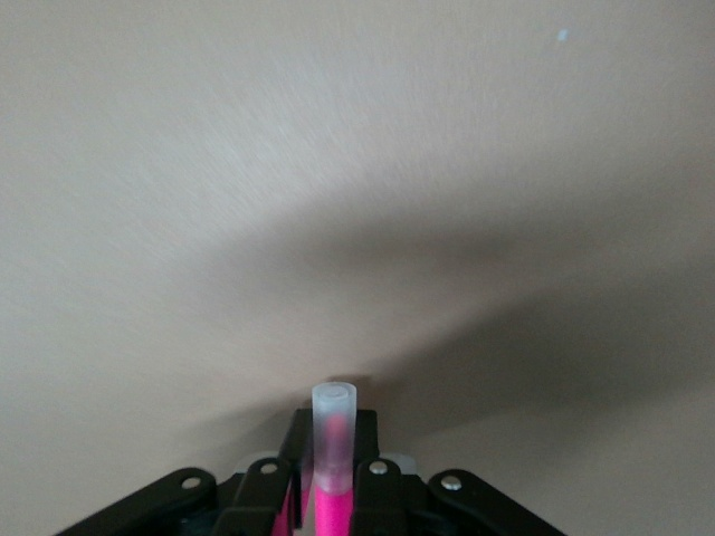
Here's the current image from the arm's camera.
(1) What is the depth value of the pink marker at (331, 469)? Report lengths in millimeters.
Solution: 149 millimeters
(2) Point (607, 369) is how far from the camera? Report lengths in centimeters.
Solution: 16.0 centimeters
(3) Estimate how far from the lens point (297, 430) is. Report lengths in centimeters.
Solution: 14.4 centimeters
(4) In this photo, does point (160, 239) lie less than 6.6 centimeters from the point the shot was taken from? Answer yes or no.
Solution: no
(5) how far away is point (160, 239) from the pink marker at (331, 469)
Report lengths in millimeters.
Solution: 99 millimeters
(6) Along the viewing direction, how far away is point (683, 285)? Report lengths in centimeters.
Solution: 15.3 centimeters
